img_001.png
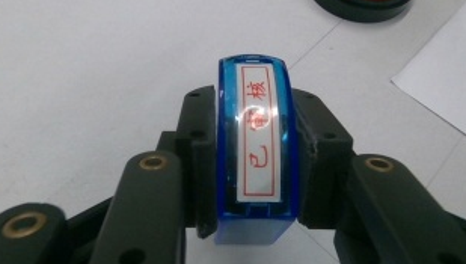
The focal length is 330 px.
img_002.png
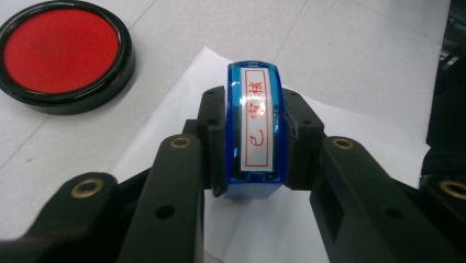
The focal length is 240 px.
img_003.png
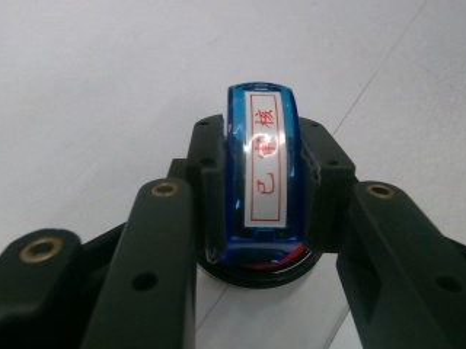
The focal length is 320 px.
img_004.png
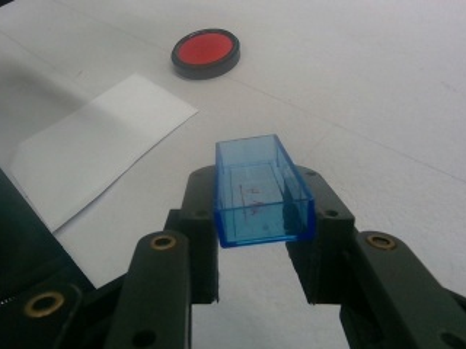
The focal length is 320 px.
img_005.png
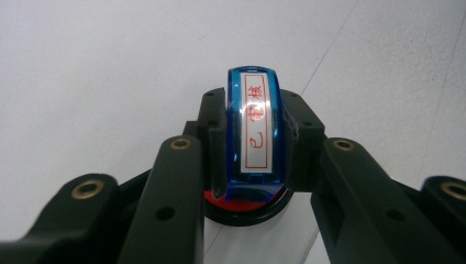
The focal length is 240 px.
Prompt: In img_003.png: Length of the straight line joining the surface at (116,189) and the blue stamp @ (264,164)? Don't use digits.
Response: seventy-five millimetres

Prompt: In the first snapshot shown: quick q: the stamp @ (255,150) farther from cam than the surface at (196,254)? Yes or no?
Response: no

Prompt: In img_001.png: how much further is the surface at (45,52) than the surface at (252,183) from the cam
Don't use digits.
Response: eighty-seven millimetres

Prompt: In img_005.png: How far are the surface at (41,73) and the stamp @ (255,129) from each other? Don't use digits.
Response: one hundred fifty-four millimetres

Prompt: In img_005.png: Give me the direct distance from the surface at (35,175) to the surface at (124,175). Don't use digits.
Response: forty-eight millimetres

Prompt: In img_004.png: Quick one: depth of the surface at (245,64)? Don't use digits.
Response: three hundred six millimetres

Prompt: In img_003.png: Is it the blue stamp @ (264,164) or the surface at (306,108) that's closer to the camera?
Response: the blue stamp @ (264,164)

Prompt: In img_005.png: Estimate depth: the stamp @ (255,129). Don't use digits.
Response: ninety-six millimetres

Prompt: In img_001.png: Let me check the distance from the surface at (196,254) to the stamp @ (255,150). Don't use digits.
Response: sixty-seven millimetres

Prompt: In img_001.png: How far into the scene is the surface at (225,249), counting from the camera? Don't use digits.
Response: one hundred thirty-nine millimetres

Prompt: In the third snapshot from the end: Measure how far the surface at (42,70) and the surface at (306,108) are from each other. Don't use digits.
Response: one hundred thirty-seven millimetres

